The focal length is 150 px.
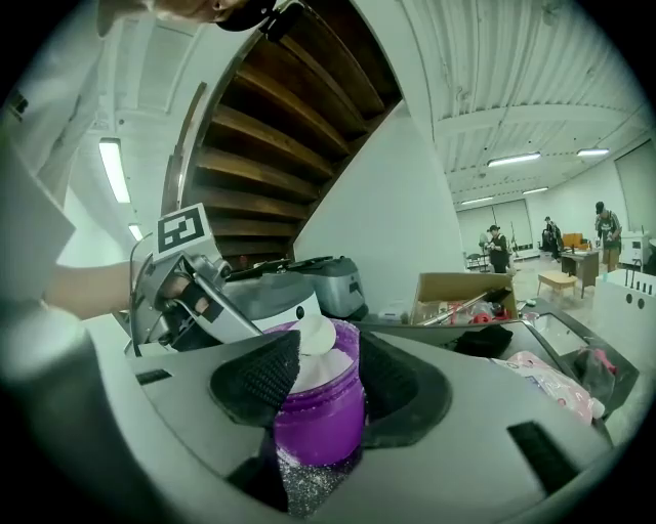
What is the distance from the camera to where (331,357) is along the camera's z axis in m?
0.21

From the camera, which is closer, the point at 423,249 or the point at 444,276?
the point at 444,276

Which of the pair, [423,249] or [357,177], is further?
[357,177]

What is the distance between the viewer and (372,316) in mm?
1539

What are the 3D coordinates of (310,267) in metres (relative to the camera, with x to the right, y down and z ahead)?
(-0.134, 0.082, 1.132)

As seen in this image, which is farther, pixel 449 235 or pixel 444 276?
pixel 449 235

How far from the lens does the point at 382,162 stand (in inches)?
50.17

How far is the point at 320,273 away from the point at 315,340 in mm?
939

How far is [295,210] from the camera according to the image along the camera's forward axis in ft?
5.37

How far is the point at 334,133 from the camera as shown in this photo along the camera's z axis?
1.15m

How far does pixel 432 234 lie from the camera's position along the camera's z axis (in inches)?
46.28

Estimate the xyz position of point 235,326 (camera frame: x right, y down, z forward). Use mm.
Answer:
(-87, 66, 125)

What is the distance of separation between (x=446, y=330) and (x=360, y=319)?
88.5 centimetres

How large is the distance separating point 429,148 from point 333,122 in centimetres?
95.2

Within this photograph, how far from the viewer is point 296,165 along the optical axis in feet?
3.97

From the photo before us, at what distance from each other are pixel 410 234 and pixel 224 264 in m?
1.39

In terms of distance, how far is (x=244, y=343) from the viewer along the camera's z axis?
6.7 centimetres
